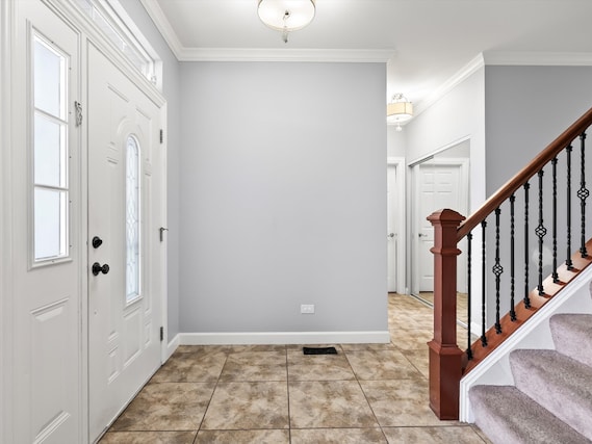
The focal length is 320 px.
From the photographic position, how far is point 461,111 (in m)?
3.58

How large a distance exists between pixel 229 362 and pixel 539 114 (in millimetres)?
3750

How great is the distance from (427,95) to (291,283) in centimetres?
302

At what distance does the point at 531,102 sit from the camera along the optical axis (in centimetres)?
324

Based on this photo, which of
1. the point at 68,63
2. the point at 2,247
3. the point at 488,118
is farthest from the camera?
the point at 488,118

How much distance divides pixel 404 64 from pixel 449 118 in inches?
35.7

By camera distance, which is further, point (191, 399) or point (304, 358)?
point (304, 358)

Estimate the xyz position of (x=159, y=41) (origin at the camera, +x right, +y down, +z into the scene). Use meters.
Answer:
(-1.09, -1.45, 2.51)

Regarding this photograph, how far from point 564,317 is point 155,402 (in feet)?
7.96

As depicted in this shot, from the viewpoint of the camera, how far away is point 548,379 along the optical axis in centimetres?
158

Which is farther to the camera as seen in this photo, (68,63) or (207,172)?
(207,172)

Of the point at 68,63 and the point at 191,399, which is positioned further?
the point at 191,399

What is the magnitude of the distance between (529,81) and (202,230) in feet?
11.6

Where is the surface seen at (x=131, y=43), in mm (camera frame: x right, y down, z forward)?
(-1136, -1233, 2160)

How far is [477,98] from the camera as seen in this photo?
10.9ft

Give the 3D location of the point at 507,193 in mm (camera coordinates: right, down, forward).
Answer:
(1225, -163, 1902)

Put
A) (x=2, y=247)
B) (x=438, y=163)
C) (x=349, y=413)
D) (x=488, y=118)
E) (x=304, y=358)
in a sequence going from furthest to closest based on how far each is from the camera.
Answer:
(x=438, y=163), (x=488, y=118), (x=304, y=358), (x=349, y=413), (x=2, y=247)

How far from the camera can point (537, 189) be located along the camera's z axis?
3.12 m

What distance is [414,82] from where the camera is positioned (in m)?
3.81

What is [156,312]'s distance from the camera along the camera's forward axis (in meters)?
2.43

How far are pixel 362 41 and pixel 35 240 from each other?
2857 mm

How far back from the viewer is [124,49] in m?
2.13

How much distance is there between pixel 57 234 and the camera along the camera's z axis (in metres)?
1.38
